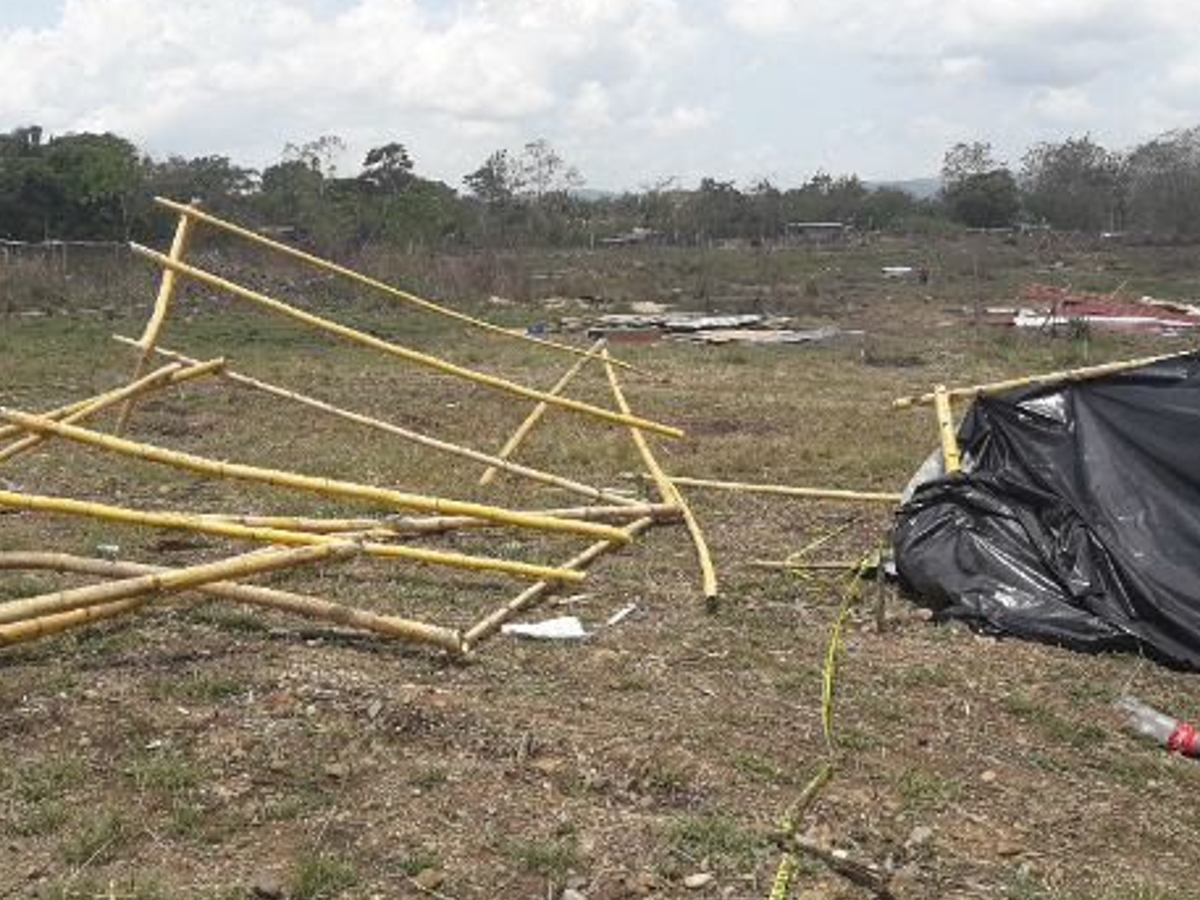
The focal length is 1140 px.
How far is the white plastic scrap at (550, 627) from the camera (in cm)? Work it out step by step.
Opposite edges: (500, 630), (587, 630)
Physical span ≈ 34.6 cm
Apparent span = 587 − 500 = 87 px
Distance from the camera = focal length × physical span / apparent span = 1140 × 34.6 / 87 = 453.4 cm
